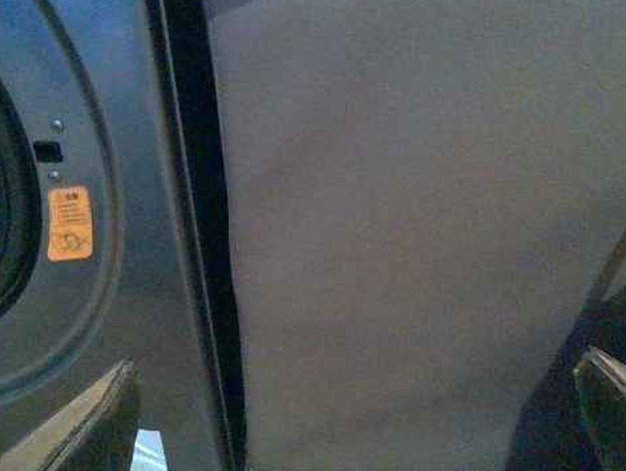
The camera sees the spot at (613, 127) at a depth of thirty-four centimetres.
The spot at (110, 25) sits thirty-one centimetres from the camera.
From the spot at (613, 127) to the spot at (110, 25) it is thirty-two centimetres.
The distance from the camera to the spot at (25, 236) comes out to thirty-nine centimetres.
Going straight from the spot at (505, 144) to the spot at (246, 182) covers eighteen centimetres.
